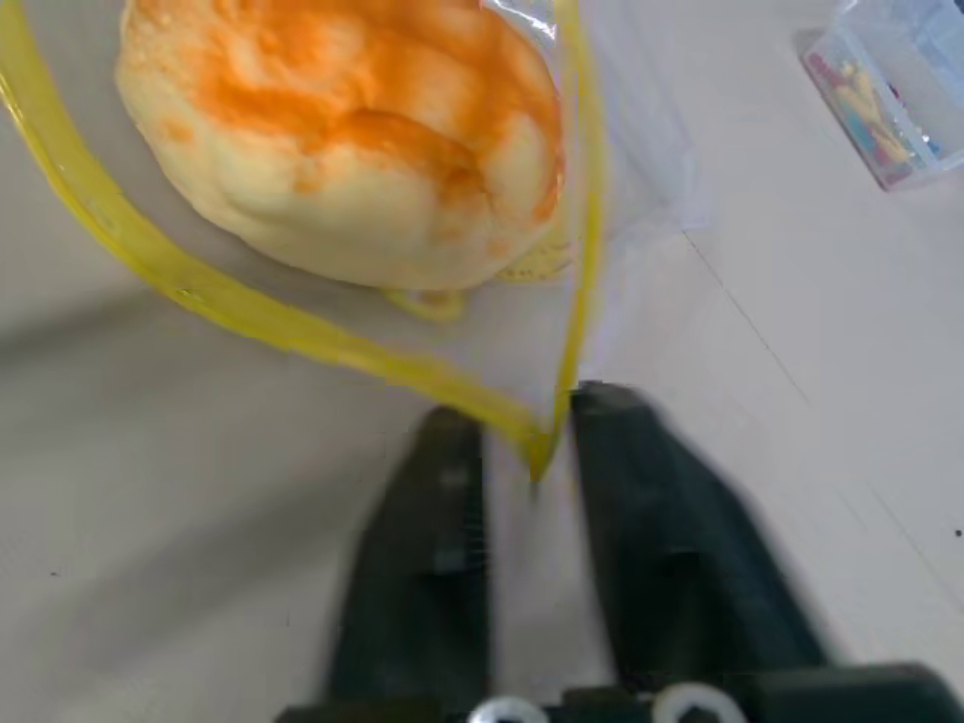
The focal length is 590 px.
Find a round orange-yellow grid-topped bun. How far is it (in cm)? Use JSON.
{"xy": [372, 139], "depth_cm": 8.1}
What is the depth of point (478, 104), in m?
0.087
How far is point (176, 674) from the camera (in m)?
0.087
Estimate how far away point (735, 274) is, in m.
0.189
